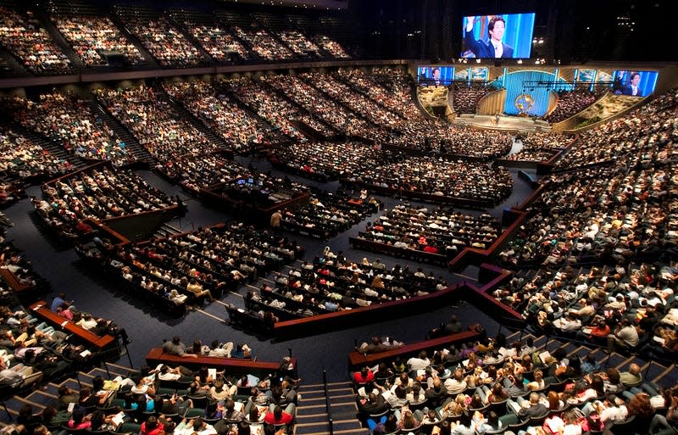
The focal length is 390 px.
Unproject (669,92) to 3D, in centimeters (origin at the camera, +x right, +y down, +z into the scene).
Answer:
(3168, -1201, 3750)

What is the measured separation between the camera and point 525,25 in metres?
49.8

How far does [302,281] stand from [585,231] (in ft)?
37.1

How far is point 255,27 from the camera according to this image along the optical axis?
55375 millimetres

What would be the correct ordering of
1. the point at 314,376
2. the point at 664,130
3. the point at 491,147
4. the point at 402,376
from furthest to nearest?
1. the point at 491,147
2. the point at 664,130
3. the point at 314,376
4. the point at 402,376

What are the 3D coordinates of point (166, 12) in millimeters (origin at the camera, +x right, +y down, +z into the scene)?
(-21517, -25587, 48875)

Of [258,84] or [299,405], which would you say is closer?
[299,405]

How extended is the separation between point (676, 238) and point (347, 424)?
12.1 metres

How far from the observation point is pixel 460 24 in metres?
60.0

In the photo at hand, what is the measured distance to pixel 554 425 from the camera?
664cm

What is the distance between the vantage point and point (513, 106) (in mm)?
54594

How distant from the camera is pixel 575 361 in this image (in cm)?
802

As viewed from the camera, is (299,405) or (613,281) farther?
(613,281)

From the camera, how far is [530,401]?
729 cm

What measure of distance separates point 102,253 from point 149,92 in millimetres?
30025

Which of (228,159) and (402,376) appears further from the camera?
(228,159)

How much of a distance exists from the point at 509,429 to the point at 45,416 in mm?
8274

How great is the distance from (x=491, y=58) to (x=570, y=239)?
46270mm

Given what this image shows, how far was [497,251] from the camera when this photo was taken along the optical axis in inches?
655

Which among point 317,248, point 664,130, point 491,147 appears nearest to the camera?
point 317,248

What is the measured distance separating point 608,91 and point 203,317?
49763 mm

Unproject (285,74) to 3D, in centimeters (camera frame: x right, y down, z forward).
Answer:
(-730, -1943, 5316)

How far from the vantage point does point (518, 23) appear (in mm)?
50219
